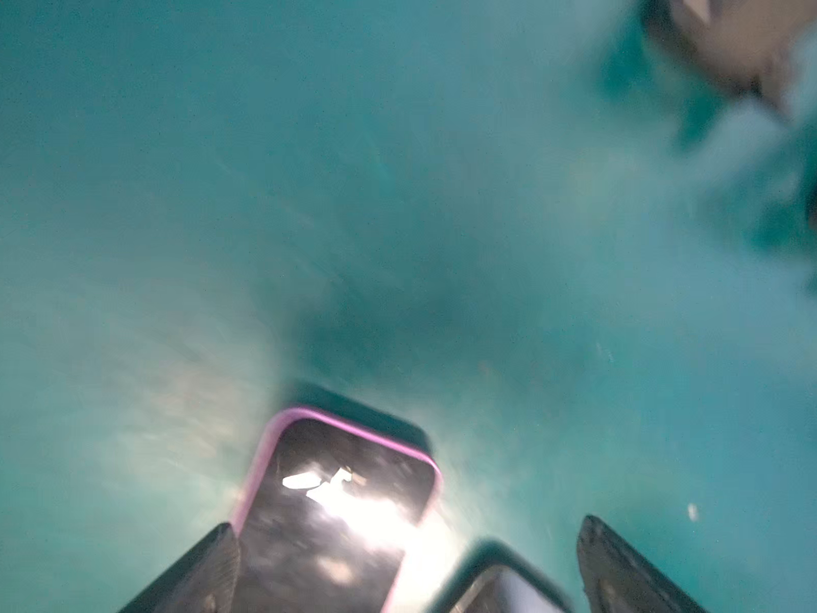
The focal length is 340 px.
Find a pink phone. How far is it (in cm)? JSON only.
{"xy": [338, 492], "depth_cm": 14.3}
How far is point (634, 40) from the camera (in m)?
0.150
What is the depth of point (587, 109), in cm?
14.9
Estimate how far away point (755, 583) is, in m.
0.202
